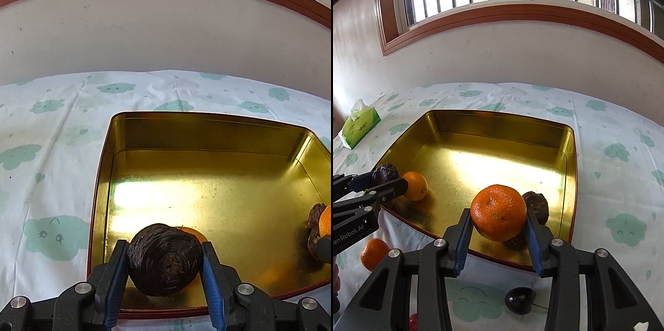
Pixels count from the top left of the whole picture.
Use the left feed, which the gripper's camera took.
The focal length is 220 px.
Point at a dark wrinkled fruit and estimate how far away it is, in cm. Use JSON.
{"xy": [162, 271], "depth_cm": 10.1}
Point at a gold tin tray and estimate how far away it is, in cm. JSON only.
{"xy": [208, 133], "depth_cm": 22.9}
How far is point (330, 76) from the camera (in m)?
0.511
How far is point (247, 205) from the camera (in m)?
0.203
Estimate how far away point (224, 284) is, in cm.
8.0
